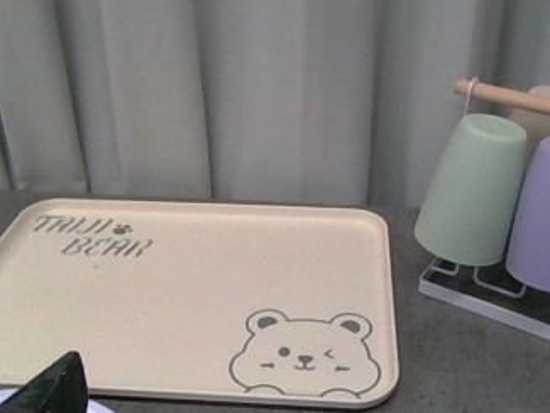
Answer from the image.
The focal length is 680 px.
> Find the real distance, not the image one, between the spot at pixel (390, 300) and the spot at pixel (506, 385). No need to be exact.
About 12 cm
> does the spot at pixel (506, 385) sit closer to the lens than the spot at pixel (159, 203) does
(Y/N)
Y
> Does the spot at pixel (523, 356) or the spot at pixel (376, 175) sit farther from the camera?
The spot at pixel (376, 175)
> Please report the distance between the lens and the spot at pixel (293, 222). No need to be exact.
About 71 cm
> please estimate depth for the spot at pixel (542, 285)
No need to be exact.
About 51 cm
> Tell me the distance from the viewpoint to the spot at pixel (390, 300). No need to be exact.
About 59 cm
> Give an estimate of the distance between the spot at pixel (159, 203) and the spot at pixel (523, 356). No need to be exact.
About 40 cm
